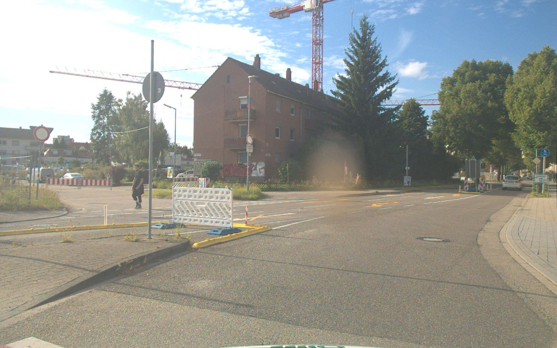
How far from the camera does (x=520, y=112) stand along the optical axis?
36776 mm

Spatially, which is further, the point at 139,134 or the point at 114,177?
the point at 139,134

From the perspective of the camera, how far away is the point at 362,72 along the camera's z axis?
2120 inches

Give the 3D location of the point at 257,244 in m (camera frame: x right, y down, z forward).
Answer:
(-0.54, 1.47, 9.82)

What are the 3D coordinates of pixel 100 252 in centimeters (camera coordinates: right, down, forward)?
(-302, 128, 776)

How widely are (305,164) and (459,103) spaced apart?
82.4 ft

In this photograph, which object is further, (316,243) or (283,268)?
(316,243)

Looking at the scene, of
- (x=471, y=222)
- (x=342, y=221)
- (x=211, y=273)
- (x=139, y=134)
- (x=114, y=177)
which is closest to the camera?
(x=211, y=273)

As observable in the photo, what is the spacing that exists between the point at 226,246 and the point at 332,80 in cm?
4686

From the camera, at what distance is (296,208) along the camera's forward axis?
20656 mm

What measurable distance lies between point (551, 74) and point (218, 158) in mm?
31985

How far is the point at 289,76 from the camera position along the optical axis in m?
61.3

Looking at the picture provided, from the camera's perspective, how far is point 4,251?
301 inches

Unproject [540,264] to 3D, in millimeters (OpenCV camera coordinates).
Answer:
(4553, 1576, 8282)

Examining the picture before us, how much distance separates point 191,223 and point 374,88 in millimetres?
45016

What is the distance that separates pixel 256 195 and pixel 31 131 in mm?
13304

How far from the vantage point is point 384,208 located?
2075cm

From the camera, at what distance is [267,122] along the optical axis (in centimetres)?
4837

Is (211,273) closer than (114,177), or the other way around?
(211,273)

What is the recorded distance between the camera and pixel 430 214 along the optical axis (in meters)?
18.5

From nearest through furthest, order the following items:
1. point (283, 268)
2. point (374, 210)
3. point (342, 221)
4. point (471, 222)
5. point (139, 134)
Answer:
1. point (283, 268)
2. point (342, 221)
3. point (471, 222)
4. point (374, 210)
5. point (139, 134)

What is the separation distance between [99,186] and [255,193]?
71.6ft

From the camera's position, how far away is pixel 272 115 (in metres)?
49.4
